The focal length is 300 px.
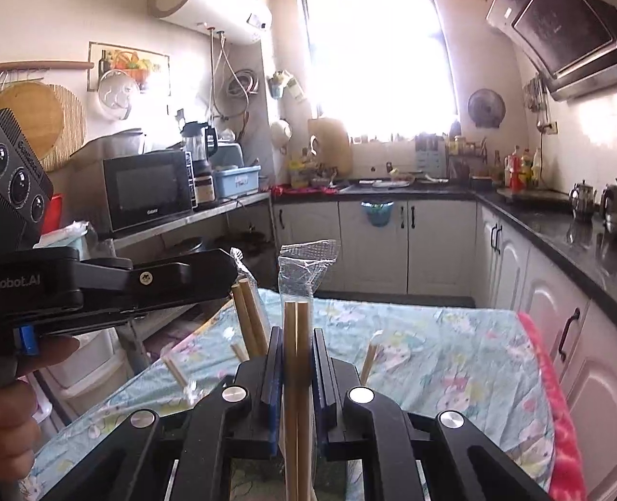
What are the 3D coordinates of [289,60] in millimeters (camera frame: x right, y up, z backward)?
(-138, 1585, -2102)

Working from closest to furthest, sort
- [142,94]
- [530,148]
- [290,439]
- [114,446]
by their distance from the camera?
[114,446]
[290,439]
[142,94]
[530,148]

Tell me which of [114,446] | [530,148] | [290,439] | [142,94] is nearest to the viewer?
[114,446]

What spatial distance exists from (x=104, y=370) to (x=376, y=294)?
155.1 centimetres

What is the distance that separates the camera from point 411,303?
1.688m

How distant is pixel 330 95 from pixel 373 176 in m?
0.767

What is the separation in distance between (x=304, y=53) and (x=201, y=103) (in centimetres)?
100.5

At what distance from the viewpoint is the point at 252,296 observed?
0.126 meters

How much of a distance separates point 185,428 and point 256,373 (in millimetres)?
31

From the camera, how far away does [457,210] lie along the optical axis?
1509 mm

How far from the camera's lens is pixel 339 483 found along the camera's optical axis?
0.826 ft

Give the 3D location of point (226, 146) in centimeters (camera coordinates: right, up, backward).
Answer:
(-50.4, 65.4, -171.5)

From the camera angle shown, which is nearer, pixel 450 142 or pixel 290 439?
pixel 290 439

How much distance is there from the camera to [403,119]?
2.027 m

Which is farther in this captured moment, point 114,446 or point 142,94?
point 142,94

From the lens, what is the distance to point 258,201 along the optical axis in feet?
6.129

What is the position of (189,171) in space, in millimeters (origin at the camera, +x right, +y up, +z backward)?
(-505, 344, -1162)

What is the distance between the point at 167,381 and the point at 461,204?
159.8 centimetres

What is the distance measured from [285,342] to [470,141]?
86.96 inches

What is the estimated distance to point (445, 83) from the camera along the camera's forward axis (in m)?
1.826

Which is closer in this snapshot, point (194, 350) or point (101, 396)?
point (194, 350)

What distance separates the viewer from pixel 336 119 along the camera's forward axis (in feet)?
6.966

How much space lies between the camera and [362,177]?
2197mm
